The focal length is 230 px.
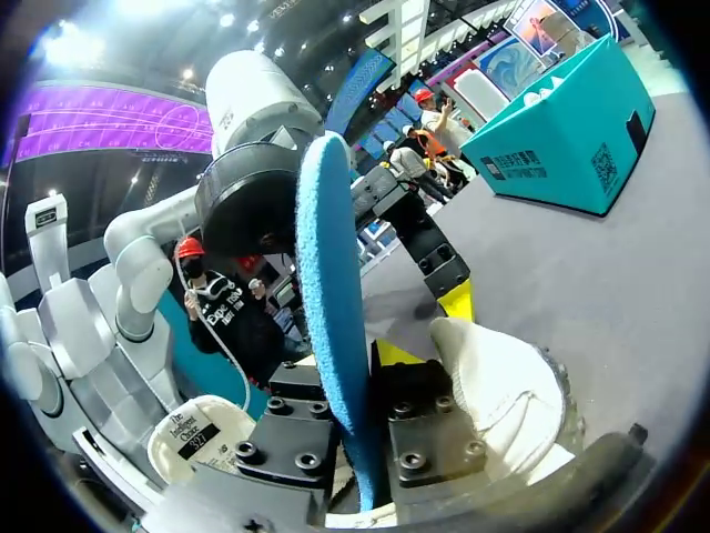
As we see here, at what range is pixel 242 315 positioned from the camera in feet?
4.086

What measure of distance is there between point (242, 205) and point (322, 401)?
0.085m

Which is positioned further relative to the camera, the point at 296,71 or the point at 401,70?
the point at 401,70

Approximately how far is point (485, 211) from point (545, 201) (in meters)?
0.190

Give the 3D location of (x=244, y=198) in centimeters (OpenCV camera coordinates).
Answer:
(-5.0, -2.5, 9.1)

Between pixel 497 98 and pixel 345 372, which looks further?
pixel 497 98

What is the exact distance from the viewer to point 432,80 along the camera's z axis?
5685mm

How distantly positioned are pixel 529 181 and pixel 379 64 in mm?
7308

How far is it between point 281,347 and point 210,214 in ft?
4.595

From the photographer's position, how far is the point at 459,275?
107mm

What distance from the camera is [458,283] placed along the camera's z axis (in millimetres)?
108

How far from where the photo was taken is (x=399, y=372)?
8.0cm

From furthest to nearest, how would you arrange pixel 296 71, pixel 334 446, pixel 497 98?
pixel 296 71 > pixel 497 98 > pixel 334 446

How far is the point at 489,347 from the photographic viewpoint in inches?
2.72

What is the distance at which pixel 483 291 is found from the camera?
0.272 meters

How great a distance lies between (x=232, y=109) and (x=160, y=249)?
15.24 inches

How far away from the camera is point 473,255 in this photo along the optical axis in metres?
0.367

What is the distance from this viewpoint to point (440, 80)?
5555 mm

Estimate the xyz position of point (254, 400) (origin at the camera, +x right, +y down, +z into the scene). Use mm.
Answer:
(-1029, 1409, 1810)

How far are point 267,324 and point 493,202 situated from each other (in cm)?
132.3

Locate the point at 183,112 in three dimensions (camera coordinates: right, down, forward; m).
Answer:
(-4.116, -3.331, 3.541)

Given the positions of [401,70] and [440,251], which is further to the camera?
[401,70]

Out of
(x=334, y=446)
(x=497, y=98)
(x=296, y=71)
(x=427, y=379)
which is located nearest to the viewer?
(x=334, y=446)
